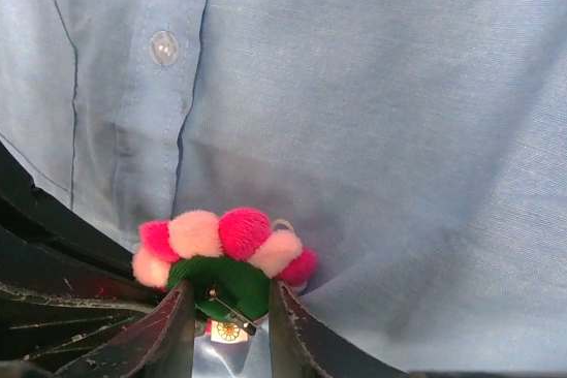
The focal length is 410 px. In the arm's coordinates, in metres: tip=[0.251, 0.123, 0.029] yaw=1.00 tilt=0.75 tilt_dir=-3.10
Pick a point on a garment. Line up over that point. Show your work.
Garment: at (379, 136)
Going straight down, the gripper lands at: (233, 287)
Offset right in the image ≈ 0.044 m
Offset up in the image ≈ 0.056 m
Image right, in the arm's axes = (cos(yaw), sin(yaw)) = (cos(1.00), sin(1.00)) = (0.540, 0.841)
Image up, in the arm's axes = (-sin(yaw), cos(yaw)) = (-0.841, 0.540)
Move = offset right · image right + offset up · image up = 0.044 · (0.540, 0.841) + 0.056 · (-0.841, 0.540) = (-0.023, 0.067) m
Goal = tip + move = (0.251, 0.123) + (-0.023, 0.067) = (0.228, 0.190) m
Distance to move = √((-0.023)² + 0.067²) = 0.071 m
Lined up to begin with (within 0.02 m)? 0.071 ≥ 0.02, so no
